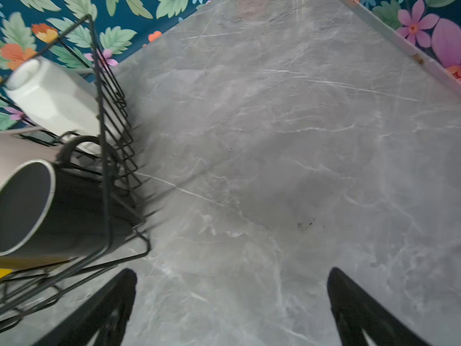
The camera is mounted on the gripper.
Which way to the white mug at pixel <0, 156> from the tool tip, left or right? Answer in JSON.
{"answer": "left"}
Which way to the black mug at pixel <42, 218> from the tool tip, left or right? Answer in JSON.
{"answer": "left"}
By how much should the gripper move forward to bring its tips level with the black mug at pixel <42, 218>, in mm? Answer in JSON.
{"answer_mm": 59}
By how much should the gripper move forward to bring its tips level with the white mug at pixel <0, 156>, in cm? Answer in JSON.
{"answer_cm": 14.6}
